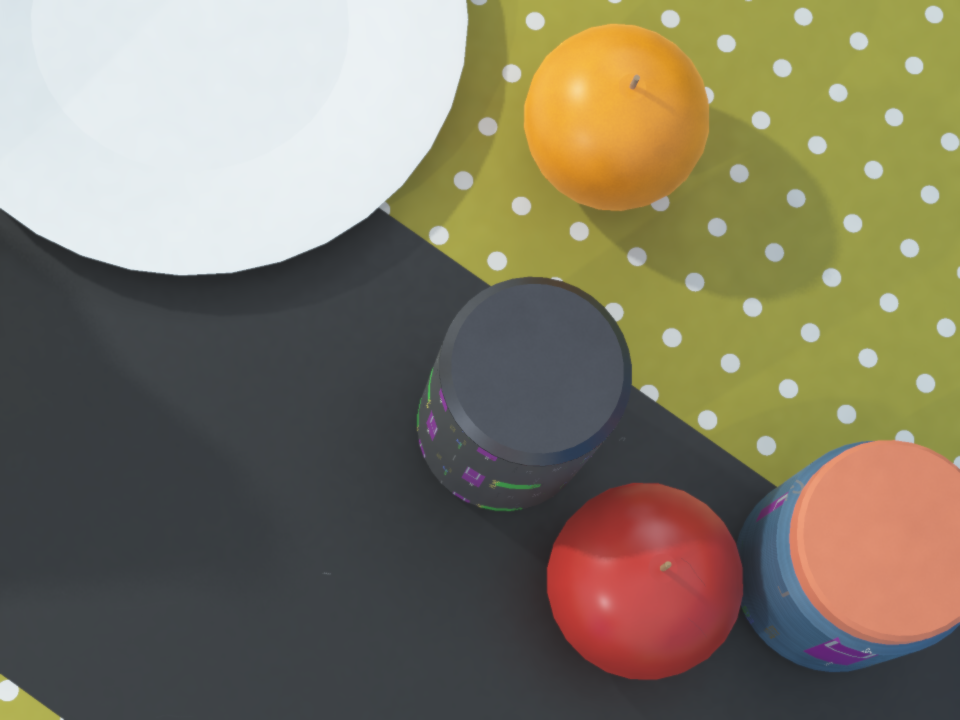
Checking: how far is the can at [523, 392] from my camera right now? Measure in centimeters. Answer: Around 76.9 cm.
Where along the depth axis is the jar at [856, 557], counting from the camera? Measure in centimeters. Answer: Around 78.1 cm.
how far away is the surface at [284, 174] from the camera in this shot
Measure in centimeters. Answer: Around 88.6 cm.
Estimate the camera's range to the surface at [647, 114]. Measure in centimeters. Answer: Around 84.3 cm.
